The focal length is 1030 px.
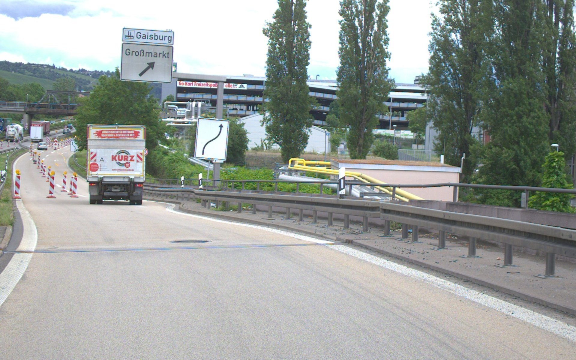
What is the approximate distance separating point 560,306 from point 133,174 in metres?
36.1

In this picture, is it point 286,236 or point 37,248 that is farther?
point 286,236

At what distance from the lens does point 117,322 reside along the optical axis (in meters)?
9.80

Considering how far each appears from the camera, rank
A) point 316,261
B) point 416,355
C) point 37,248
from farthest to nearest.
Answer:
1. point 37,248
2. point 316,261
3. point 416,355

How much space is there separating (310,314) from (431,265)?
4.65 meters

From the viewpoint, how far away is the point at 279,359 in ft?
26.1

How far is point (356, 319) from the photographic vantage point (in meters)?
9.88

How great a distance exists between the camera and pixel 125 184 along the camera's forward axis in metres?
51.5

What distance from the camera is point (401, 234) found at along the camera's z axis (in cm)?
1997

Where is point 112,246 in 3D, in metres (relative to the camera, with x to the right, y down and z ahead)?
(-3.16, 1.26, 18.71)

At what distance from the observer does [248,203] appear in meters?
32.9

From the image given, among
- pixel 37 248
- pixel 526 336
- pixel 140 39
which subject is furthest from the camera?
pixel 140 39

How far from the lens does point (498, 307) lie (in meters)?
10.5

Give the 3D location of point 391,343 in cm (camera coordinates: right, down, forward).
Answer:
(88, 139, 857)

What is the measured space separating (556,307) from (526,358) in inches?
102

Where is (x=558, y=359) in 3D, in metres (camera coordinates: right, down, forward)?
(2.07, 1.38, 7.80)

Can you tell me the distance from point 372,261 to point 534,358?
7587mm

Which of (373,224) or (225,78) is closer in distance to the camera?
(373,224)

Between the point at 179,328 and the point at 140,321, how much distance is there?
0.58m

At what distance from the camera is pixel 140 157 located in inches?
1774

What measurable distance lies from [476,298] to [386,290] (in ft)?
4.05

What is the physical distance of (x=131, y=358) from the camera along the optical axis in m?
8.05

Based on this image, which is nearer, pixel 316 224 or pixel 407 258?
pixel 407 258
